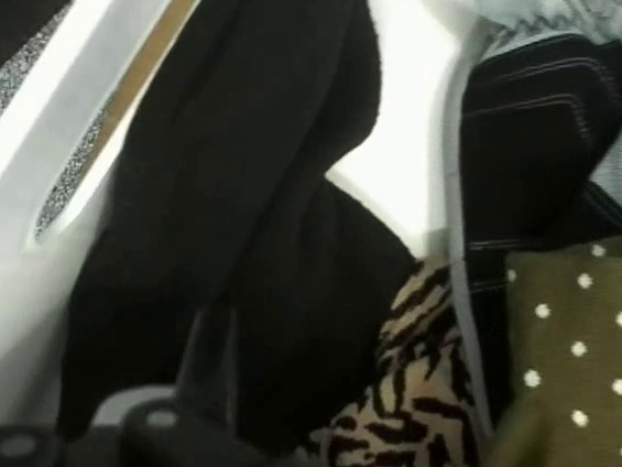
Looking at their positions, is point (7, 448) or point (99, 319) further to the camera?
point (99, 319)

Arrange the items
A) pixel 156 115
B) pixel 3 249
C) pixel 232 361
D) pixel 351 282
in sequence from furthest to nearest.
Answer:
pixel 351 282 > pixel 156 115 > pixel 3 249 > pixel 232 361

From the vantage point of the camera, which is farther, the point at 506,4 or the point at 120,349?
the point at 506,4

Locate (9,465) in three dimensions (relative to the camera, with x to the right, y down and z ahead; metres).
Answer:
(-0.038, 0.029, 0.102)

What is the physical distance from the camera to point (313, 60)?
23.9 centimetres

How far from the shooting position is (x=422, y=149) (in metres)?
0.300

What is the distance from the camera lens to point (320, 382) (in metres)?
0.270

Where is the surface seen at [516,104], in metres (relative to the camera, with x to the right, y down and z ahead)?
(0.072, -0.045, 0.282)

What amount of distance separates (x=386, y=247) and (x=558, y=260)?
0.069m

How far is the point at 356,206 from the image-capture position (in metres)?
0.286

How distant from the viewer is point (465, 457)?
25.3cm

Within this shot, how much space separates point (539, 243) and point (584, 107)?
0.161 feet

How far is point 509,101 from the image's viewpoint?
283 millimetres

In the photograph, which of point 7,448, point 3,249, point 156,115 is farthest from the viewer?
point 156,115

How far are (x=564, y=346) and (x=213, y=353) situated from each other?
12.5cm

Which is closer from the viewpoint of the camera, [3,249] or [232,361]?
[232,361]

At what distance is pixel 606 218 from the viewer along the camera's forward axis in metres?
0.254

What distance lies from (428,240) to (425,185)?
0.067 feet

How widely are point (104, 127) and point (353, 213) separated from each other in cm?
11.6

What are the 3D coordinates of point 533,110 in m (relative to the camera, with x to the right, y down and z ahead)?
(0.076, -0.042, 0.278)

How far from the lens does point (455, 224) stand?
0.938 feet

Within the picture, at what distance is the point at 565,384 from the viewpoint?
22.3cm

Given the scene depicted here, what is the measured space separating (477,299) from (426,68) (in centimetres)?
9.0
